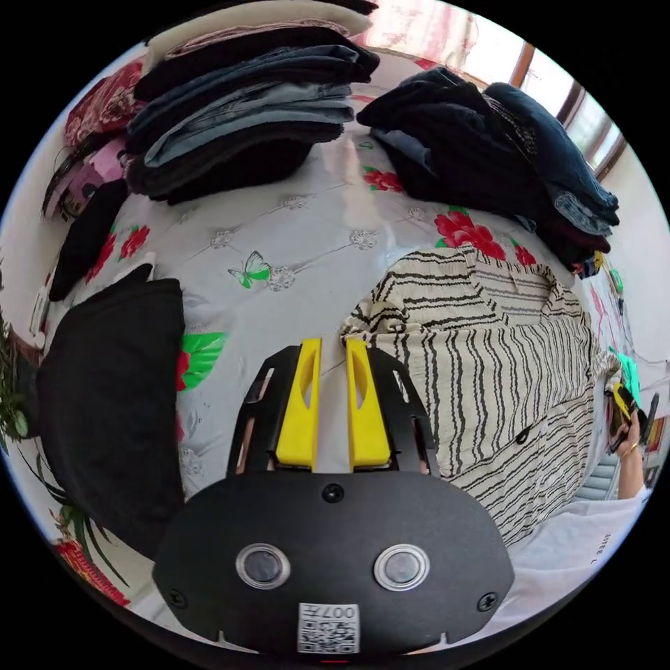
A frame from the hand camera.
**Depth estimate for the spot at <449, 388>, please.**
Depth: 18.9 centimeters.

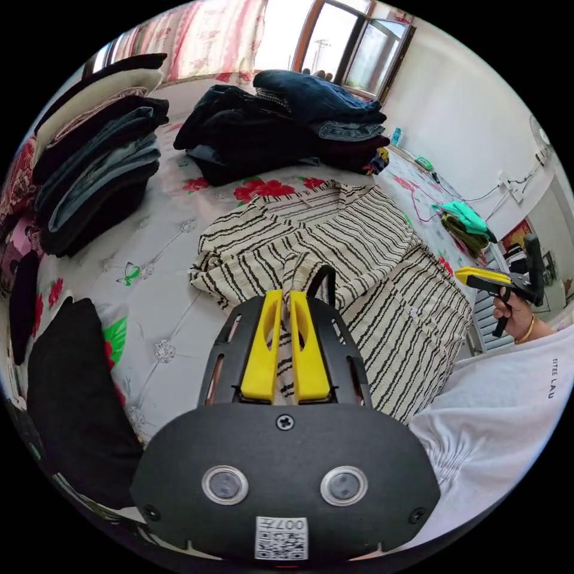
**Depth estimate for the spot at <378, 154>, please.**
Depth: 47.6 centimeters.

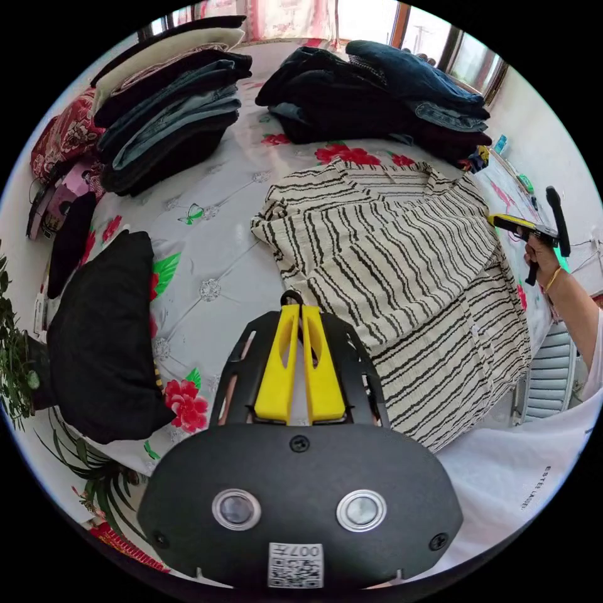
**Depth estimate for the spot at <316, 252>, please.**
Depth: 24.1 centimeters.

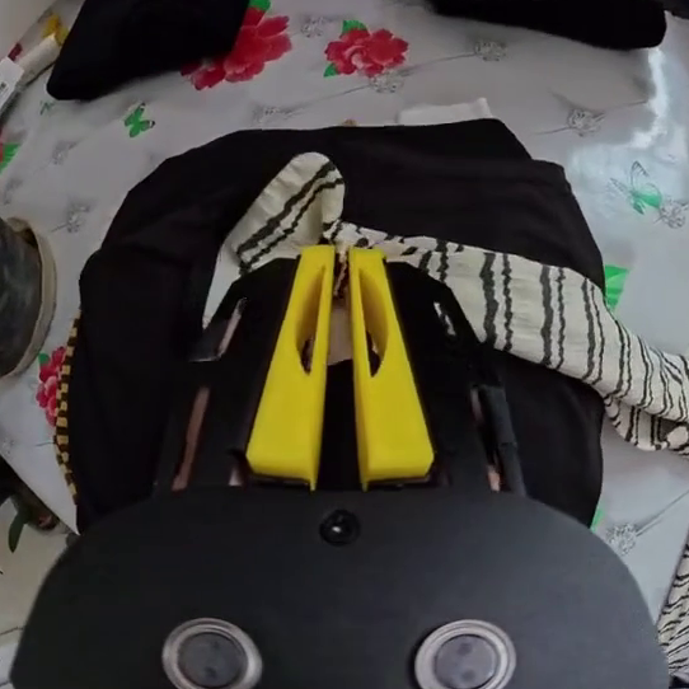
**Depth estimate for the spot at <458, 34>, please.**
Depth: 27.5 centimeters.

